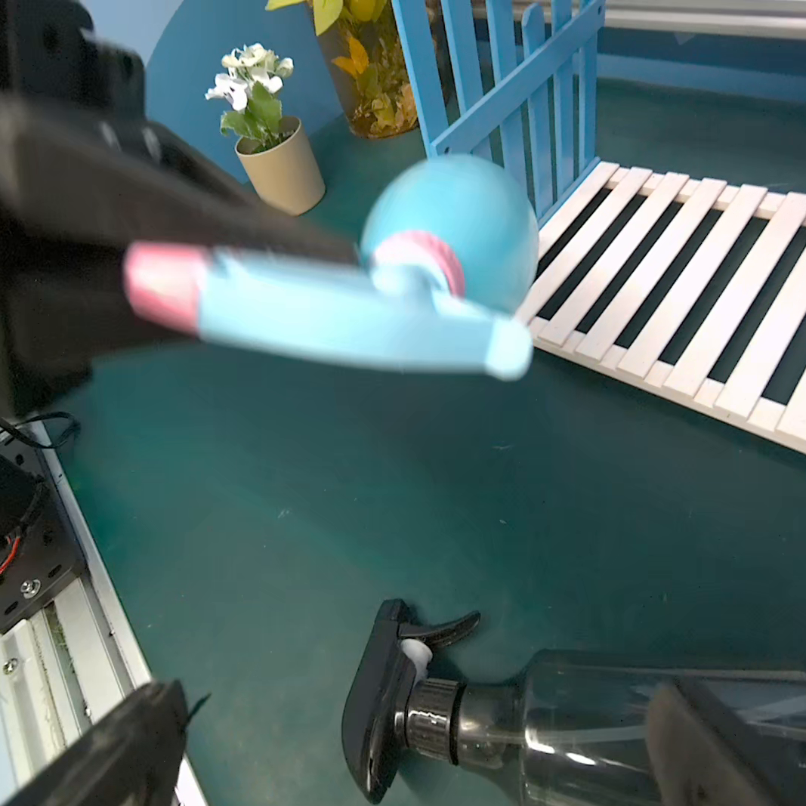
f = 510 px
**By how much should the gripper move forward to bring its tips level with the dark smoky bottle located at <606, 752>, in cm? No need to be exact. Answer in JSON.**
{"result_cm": 6}

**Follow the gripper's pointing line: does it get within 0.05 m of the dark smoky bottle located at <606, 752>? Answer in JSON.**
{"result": false}

